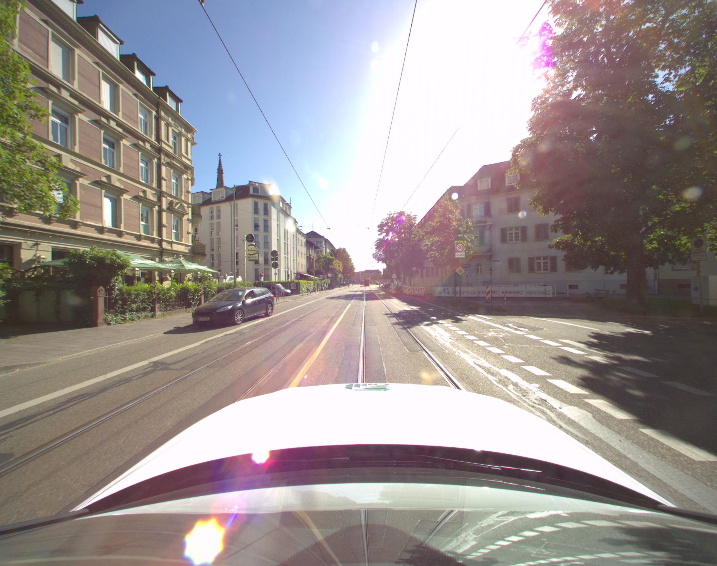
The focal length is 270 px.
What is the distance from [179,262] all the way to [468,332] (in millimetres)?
19244

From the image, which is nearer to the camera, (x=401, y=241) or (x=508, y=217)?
(x=508, y=217)

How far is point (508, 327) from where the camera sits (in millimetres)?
8873

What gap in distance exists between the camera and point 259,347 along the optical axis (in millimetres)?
6550

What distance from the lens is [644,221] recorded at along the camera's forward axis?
37.5ft

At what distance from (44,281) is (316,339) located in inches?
468

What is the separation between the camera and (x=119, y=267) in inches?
397

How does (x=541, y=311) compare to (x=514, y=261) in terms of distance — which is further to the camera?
(x=514, y=261)

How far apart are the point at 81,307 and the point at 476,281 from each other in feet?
103

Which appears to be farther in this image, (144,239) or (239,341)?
(144,239)

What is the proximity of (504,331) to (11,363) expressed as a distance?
11.8m

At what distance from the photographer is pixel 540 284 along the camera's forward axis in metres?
27.9

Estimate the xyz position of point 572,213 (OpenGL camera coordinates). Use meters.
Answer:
(9.74, 3.13, -12.49)

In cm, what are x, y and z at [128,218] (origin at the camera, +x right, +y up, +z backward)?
(-1565, 411, -1785)

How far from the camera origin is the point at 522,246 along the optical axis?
2862 cm

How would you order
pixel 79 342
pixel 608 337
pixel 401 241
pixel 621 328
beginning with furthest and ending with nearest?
pixel 401 241, pixel 621 328, pixel 79 342, pixel 608 337

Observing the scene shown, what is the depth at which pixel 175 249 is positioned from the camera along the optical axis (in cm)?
2190

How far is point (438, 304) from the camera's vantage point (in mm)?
17900

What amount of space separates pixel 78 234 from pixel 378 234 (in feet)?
116

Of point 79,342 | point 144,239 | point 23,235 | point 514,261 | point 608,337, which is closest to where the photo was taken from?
point 608,337

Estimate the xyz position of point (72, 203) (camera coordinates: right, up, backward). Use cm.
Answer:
(-815, 216, -751)

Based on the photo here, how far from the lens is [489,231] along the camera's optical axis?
30301mm

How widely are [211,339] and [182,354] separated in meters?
1.66
